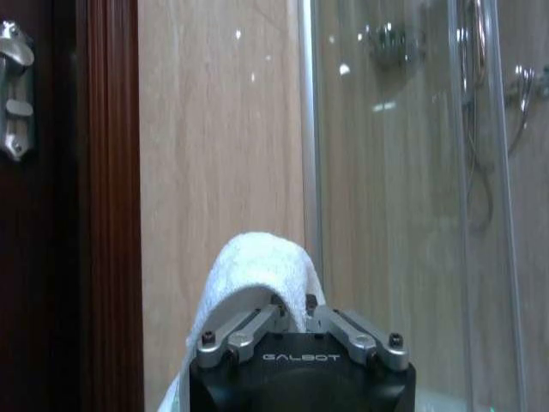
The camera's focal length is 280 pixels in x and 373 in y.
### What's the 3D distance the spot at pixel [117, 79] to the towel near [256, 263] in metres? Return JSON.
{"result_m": 0.345}

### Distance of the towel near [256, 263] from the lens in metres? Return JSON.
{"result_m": 0.184}

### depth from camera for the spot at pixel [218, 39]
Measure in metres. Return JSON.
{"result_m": 0.570}

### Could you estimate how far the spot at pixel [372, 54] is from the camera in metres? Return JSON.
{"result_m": 0.735}

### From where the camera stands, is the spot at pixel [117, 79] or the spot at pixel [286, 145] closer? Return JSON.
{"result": "spot at pixel [117, 79]"}

